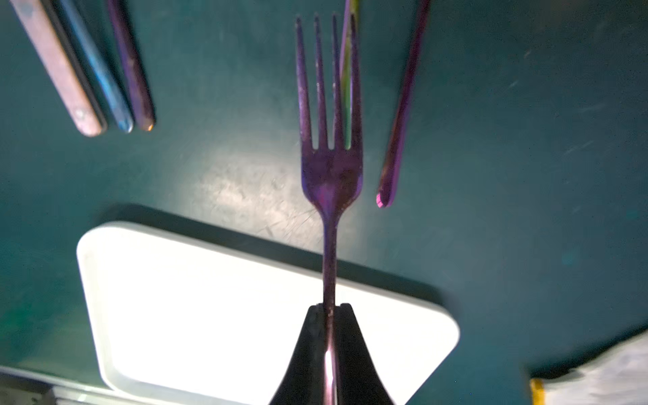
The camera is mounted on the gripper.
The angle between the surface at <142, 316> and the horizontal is 1 degree.
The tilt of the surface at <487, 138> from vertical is 90 degrees.
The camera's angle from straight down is 27 degrees.
